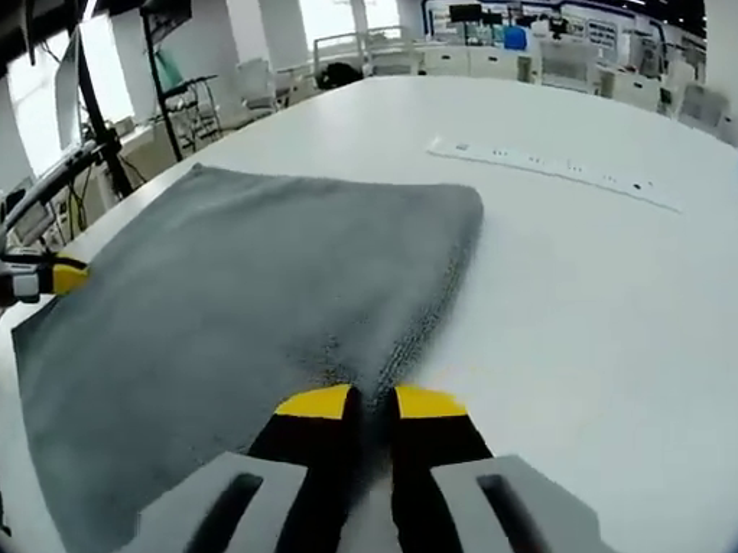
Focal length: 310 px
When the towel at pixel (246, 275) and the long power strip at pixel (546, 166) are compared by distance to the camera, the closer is the towel.
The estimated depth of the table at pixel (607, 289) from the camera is 0.141 m.
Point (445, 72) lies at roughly 2.108 m from the camera.
